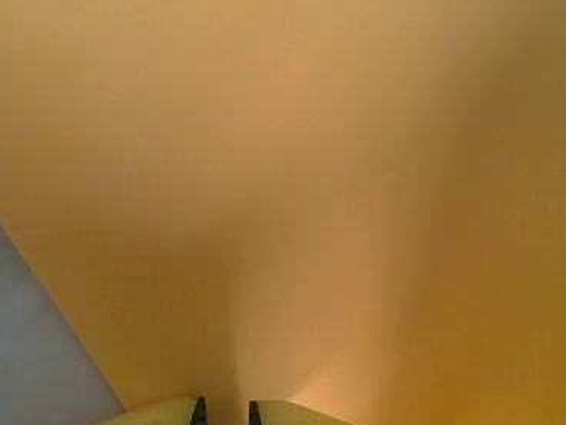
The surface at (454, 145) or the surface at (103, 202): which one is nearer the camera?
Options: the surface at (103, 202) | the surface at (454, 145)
the surface at (103, 202)
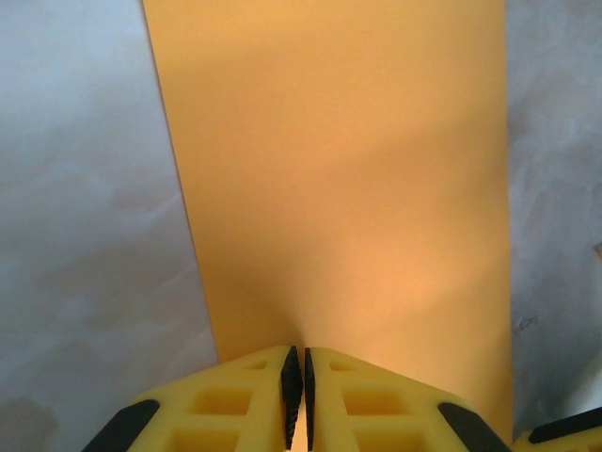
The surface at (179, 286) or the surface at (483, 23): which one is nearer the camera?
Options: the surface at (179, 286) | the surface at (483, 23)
the surface at (179, 286)
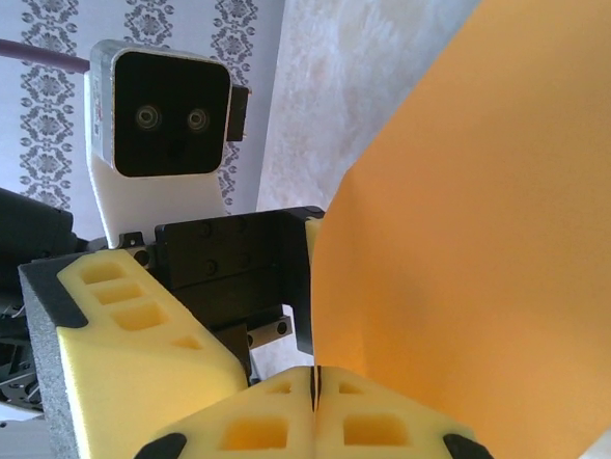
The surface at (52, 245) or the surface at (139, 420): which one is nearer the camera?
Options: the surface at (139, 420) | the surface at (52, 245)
the surface at (139, 420)
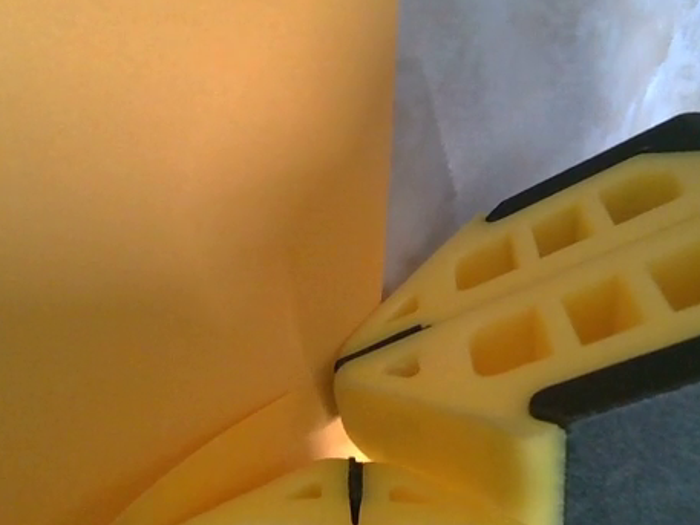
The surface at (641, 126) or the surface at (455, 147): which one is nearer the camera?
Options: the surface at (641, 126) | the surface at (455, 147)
the surface at (455, 147)
